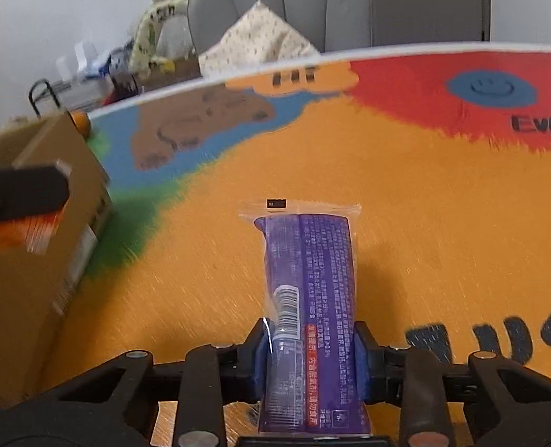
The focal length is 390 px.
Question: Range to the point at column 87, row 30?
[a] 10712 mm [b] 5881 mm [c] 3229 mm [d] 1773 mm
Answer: d

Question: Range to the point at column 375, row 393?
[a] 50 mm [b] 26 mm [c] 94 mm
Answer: c

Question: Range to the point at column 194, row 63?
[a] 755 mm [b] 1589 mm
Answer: b

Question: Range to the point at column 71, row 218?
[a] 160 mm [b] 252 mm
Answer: b

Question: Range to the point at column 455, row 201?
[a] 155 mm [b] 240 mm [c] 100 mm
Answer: b

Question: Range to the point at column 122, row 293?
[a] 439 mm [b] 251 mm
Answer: b

